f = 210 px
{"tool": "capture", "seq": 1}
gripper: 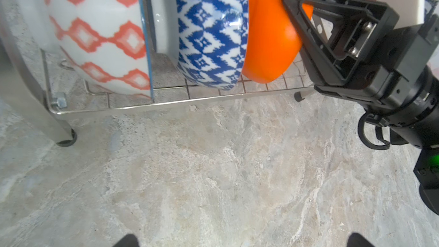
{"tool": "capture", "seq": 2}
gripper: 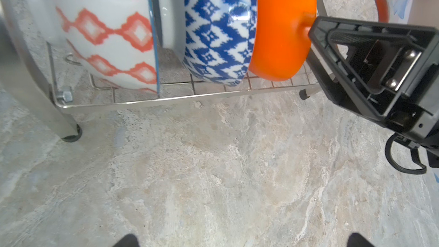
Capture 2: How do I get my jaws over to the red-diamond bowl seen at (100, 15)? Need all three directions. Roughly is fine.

left 3 in, up 3 in, forward 2 in

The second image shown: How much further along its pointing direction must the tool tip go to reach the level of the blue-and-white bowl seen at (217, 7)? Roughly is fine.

3 in

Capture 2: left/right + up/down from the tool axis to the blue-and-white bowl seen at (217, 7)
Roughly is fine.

left 1 in, up 3 in

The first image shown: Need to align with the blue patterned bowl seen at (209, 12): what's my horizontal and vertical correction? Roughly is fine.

left 1 in, up 3 in

